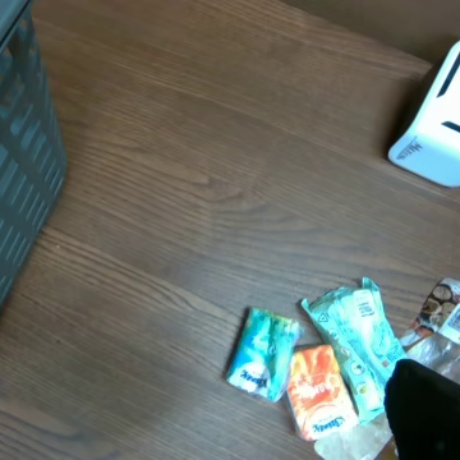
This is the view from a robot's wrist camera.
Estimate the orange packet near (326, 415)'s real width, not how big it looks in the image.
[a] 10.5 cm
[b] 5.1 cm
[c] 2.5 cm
[b]
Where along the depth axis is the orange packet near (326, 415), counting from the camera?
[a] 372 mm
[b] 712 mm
[a]
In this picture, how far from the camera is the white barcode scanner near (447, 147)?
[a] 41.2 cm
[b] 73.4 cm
[a]
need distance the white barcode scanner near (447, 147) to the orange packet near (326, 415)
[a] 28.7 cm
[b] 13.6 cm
[a]
